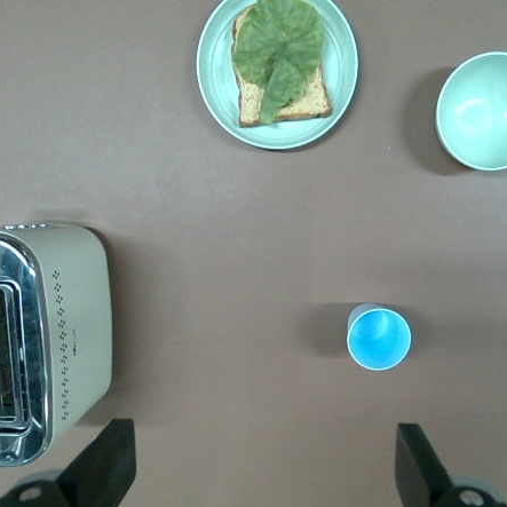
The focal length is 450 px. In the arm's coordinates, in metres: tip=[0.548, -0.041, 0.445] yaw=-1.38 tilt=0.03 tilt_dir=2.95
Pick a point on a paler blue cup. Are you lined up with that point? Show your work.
Paler blue cup: pixel (378, 332)
Spot straight below the gripper: (291, 286)
Error right in the image ≈ 0.116 m
Error up in the image ≈ -0.062 m
Image right, in the arm's axes = (cos(yaw), sin(yaw)) = (cos(-1.38), sin(-1.38)) = (0.190, -0.982)
Image up, in the arm's axes = (-sin(yaw), cos(yaw)) = (0.982, 0.190)
Move = error right × image right + error up × image up = 0.116 × (0.190, -0.982) + (-0.062) × (0.982, 0.190) = (-0.039, -0.126) m
Target = tip + move = (0.548, -0.041) + (-0.039, -0.126) = (0.509, -0.167) m
Length of the move = √((-0.039)² + (-0.126)²) = 0.132 m
Lined up (within 0.02 m)? 0.132 ≥ 0.02, so no
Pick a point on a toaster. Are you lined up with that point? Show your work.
Toaster: pixel (24, 286)
Spot straight below the gripper: (291, 286)
Error right in the image ≈ -0.258 m
Error up in the image ≈ 0.029 m
Image right, in the arm's axes = (cos(yaw), sin(yaw)) = (cos(-1.38), sin(-1.38)) = (0.190, -0.982)
Image up, in the arm's axes = (-sin(yaw), cos(yaw)) = (0.982, 0.190)
Move = error right × image right + error up × image up = -0.258 × (0.190, -0.982) + 0.029 × (0.982, 0.190) = (-0.021, 0.259) m
Target = tip + move = (0.548, -0.041) + (-0.021, 0.259) = (0.527, 0.218) m
Length of the move = √((-0.021)² + 0.259²) = 0.260 m
Lined up (within 0.02 m)? 0.260 ≥ 0.02, so no
